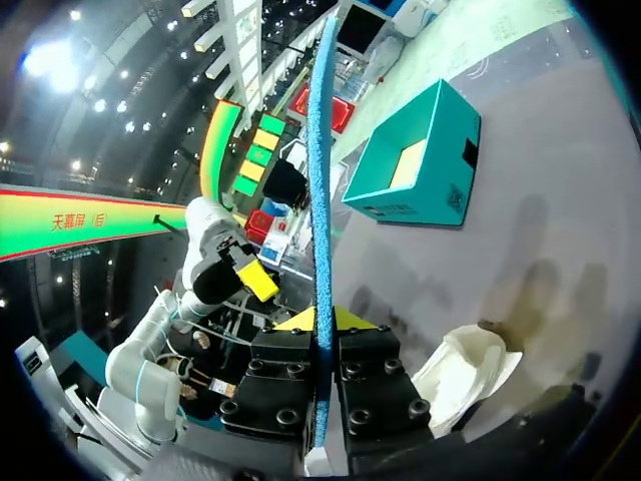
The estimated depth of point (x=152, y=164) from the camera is 460 cm.
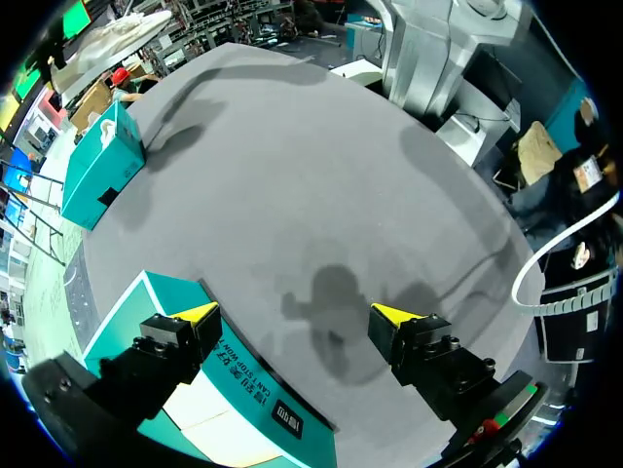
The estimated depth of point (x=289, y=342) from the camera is 29 cm.
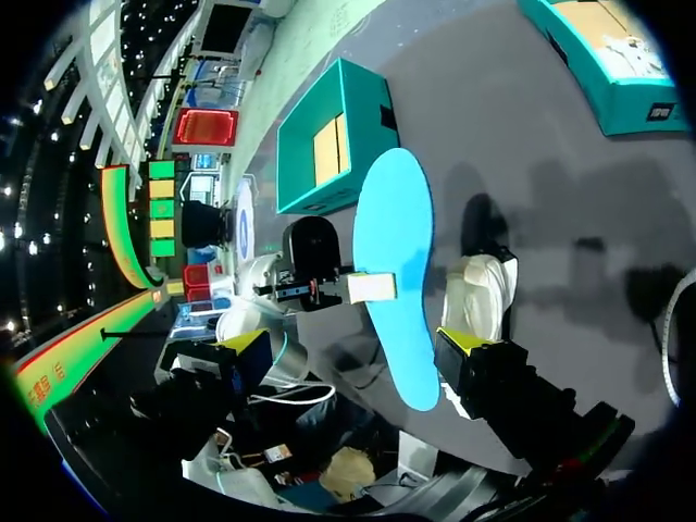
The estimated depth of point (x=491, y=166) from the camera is 30 cm.
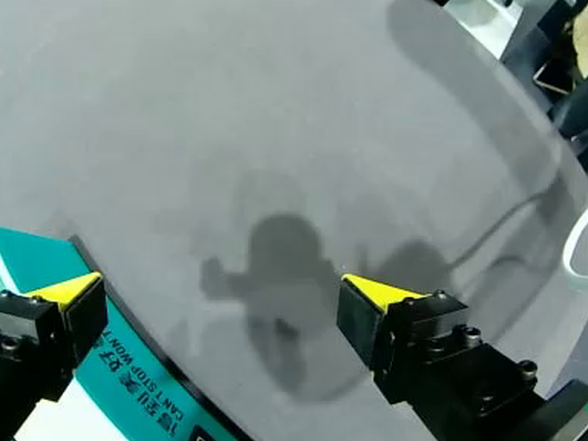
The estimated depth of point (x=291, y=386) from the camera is 31 cm.
